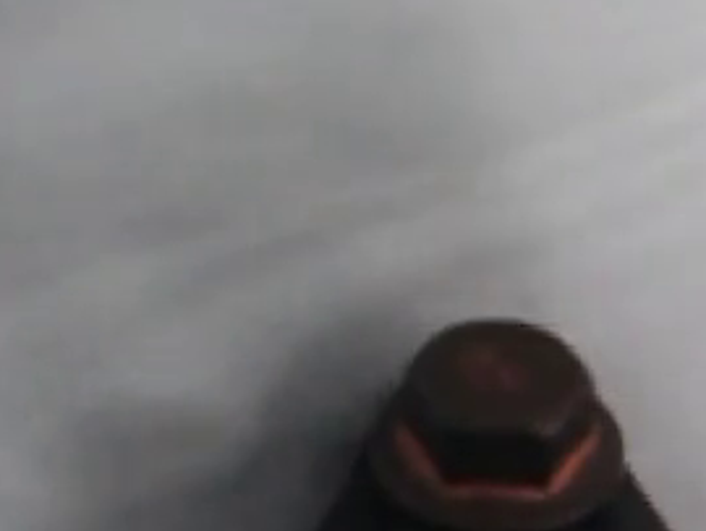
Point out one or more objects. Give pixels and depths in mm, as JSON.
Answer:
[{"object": "white tabletop", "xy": [163, 6], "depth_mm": 99}]

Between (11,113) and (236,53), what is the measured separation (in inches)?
0.68

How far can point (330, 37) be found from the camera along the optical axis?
0.342 ft

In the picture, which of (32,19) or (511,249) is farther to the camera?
(511,249)

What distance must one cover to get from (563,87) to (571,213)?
1.3 centimetres

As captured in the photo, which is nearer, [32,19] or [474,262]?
[32,19]

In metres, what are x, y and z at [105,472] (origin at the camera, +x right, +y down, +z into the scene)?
(-0.021, 0.018, 0.115)

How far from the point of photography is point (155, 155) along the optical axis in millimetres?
104

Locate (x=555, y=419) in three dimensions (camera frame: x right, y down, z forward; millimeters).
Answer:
(15, 11, 95)

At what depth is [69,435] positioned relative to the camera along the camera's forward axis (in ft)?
0.370

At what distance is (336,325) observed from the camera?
0.116m

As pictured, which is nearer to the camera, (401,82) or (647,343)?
(401,82)

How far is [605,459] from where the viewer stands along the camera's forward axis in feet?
0.343

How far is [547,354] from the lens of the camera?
0.329 feet

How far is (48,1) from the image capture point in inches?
3.81

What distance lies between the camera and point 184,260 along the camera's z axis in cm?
10.9

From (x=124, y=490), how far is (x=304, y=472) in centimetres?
1.6
